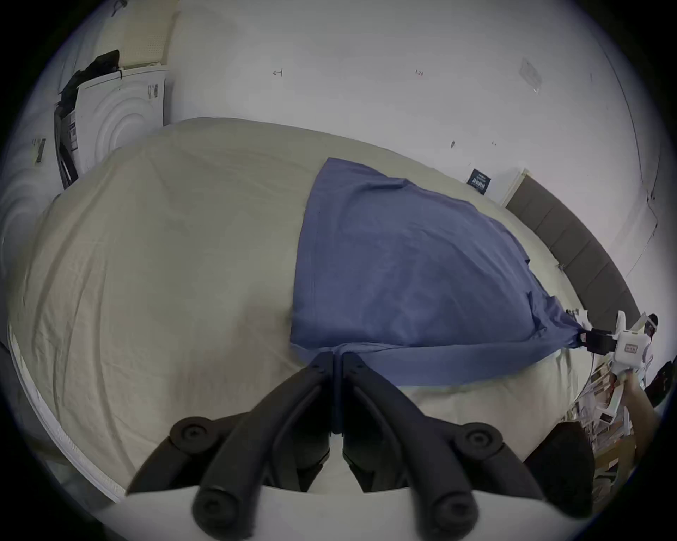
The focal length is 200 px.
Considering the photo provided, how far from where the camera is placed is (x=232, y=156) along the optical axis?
1.143ft

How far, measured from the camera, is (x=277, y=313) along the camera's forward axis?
164mm

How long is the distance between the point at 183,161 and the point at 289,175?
0.837 ft

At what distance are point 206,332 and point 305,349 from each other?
3.30 inches

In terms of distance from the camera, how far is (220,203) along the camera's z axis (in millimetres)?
233

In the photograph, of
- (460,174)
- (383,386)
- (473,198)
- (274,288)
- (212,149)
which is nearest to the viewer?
(383,386)

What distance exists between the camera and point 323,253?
214 mm

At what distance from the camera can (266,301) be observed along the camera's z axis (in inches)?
6.59

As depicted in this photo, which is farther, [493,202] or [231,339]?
[493,202]

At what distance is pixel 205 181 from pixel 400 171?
0.553 metres

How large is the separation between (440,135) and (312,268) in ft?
3.679

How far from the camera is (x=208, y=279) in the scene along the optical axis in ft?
0.536

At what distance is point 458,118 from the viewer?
734 millimetres

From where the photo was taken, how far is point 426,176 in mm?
668

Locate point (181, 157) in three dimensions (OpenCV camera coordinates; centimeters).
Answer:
(-35.6, -25.9, 31.1)

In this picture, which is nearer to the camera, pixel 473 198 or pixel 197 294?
pixel 197 294

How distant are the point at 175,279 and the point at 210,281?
4.1 cm

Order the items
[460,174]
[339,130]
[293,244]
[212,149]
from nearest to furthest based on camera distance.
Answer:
[293,244], [212,149], [339,130], [460,174]

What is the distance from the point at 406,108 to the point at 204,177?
974 mm

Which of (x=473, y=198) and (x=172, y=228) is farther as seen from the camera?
(x=473, y=198)

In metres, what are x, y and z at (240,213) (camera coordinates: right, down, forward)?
(-0.125, -0.074, 0.228)

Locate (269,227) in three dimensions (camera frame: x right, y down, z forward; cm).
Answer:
(-8.2, -5.2, 22.5)

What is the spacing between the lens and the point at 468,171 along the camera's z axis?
960 mm
